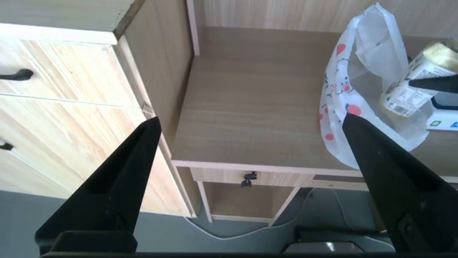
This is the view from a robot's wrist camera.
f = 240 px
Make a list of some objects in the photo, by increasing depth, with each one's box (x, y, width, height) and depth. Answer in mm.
light wood cabinet: [0, 0, 200, 216]; 352 mm
light wood cabinet: [172, 0, 286, 225]; 529 mm

